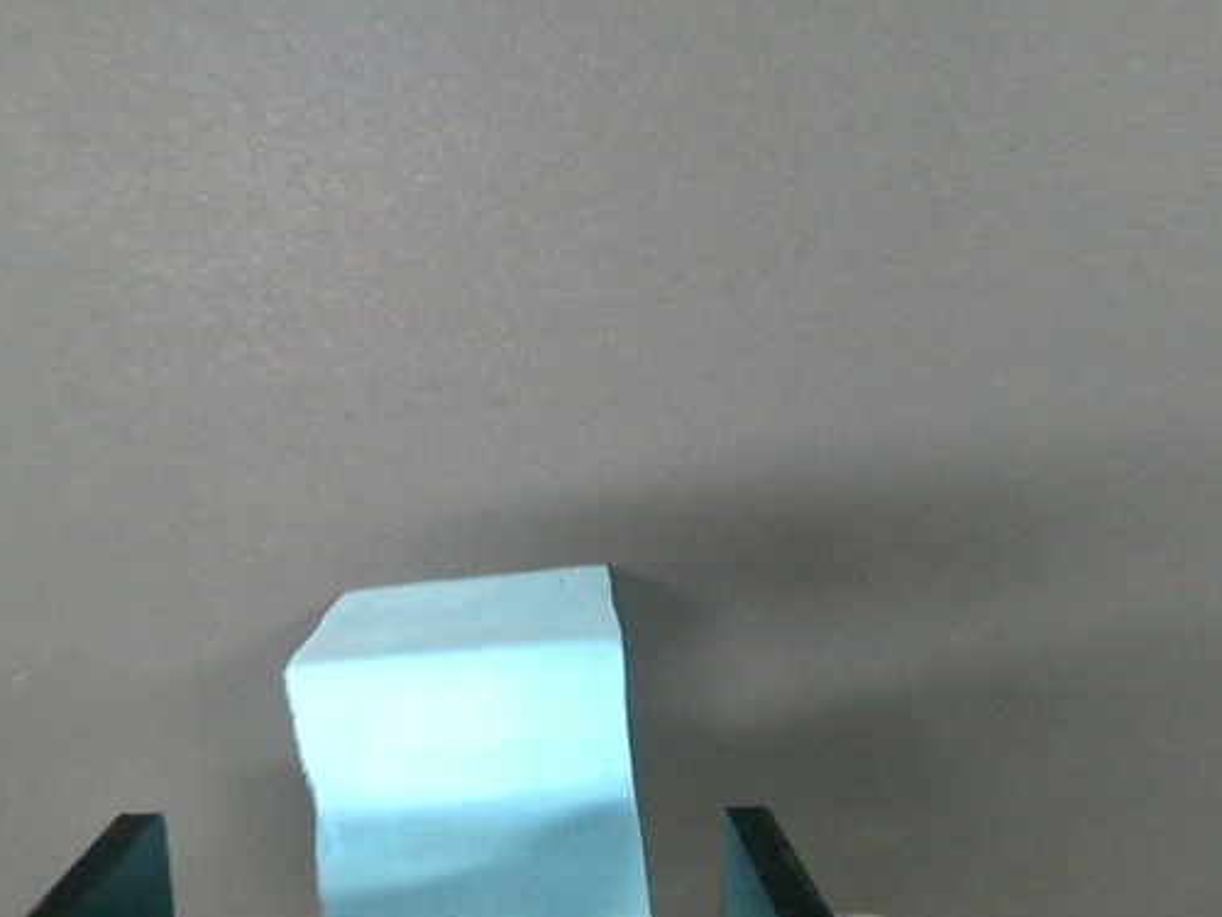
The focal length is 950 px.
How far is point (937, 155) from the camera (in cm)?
20.8
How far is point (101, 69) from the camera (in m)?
0.212
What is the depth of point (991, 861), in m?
0.229
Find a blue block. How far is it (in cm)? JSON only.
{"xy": [460, 705], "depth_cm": 15.8}
